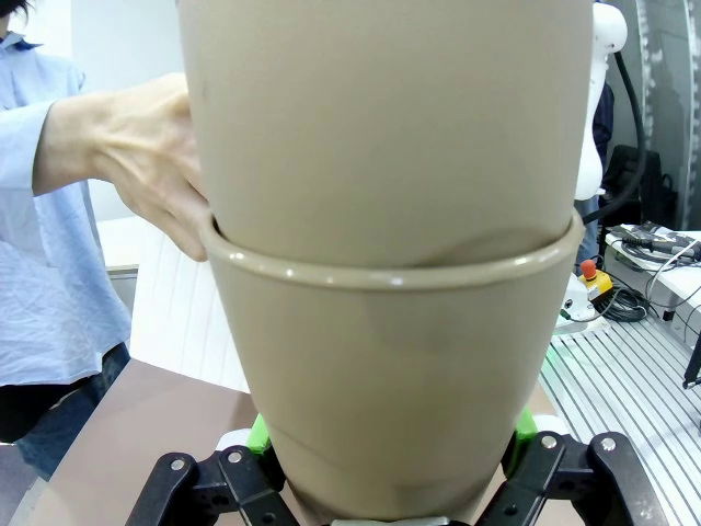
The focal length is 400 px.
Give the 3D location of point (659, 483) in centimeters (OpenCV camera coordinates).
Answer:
(44.9, 31.1, 39.0)

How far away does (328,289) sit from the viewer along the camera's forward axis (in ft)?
0.205

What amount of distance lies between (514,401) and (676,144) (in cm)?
358.1

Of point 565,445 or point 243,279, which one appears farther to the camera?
point 565,445

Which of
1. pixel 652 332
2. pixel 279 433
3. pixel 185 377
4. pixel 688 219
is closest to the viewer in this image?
pixel 279 433

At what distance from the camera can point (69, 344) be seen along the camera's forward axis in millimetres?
486

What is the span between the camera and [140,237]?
4.130 feet

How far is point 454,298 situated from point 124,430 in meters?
0.518

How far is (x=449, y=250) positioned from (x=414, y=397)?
0.096 ft

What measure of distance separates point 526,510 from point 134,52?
262.1cm

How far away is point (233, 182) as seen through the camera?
6.3cm

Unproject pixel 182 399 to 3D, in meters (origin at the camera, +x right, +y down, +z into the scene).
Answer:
(-0.229, 0.174, 0.484)

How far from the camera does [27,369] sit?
42.0 cm

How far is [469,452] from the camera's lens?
0.084m

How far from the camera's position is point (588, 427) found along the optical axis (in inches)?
20.87

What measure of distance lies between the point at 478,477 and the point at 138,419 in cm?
49.1

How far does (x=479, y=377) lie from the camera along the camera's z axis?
0.072 meters

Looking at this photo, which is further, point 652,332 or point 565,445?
point 652,332

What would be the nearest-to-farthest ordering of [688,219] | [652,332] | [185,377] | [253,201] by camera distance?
1. [253,201]
2. [185,377]
3. [652,332]
4. [688,219]

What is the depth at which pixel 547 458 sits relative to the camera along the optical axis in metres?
0.089

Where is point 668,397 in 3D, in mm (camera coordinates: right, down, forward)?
(587, 235, 541)

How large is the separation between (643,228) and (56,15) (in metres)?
2.515
